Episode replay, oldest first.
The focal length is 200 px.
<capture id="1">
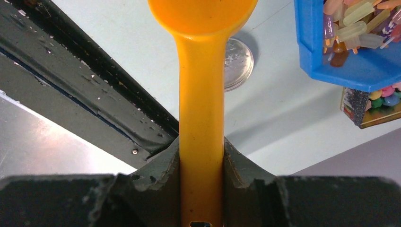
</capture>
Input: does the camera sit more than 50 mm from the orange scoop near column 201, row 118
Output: Yes.
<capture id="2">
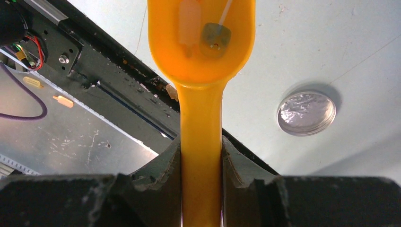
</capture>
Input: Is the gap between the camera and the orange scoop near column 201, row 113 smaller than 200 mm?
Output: Yes.
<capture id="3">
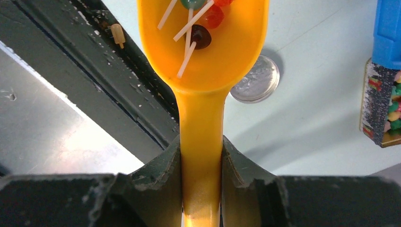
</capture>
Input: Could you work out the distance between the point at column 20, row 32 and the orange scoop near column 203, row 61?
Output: Somewhere around 315 mm.
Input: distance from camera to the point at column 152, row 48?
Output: Around 97 mm.
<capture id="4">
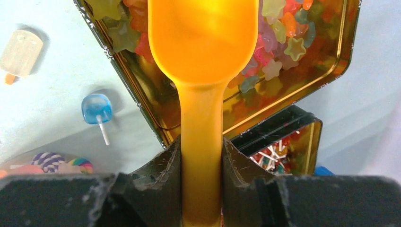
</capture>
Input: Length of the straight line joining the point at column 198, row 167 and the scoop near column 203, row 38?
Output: roughly 71 mm
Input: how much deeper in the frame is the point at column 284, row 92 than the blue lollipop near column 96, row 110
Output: Around 34 mm deeper.
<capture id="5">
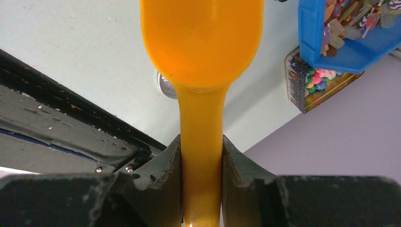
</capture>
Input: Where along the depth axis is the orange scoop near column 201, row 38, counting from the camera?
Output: Roughly 92 mm.
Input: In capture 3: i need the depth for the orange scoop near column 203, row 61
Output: Estimated at 108 mm.
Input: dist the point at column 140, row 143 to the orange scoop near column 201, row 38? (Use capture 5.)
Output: 325 mm
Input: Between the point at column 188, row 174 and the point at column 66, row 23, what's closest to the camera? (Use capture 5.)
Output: The point at column 188, row 174 is closest.
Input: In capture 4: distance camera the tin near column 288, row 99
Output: Close to 180 mm.
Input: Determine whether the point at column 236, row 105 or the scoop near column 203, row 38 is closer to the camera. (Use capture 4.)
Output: The closer one is the scoop near column 203, row 38.
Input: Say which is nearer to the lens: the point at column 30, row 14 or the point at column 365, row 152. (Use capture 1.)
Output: The point at column 30, row 14 is in front.
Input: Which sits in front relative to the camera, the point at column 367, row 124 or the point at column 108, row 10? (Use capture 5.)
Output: The point at column 108, row 10 is closer.
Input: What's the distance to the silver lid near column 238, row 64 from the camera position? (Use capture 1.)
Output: It's roughly 303 mm from the lens.
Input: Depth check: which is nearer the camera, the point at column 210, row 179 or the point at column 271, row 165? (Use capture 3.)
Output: The nearer one is the point at column 210, row 179.
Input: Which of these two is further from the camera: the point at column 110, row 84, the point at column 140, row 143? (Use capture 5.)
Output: The point at column 140, row 143 is the more distant one.
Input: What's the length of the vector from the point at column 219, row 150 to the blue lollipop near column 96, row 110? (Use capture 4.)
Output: It comes to 100 mm.
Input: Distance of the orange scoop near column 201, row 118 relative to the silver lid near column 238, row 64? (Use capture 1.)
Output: Estimated: 225 mm.
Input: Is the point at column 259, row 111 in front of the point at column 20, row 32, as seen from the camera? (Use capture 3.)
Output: No.
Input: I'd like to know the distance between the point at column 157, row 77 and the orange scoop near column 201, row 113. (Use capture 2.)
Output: It's about 257 mm.
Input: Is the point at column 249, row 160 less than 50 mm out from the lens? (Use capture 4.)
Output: No.
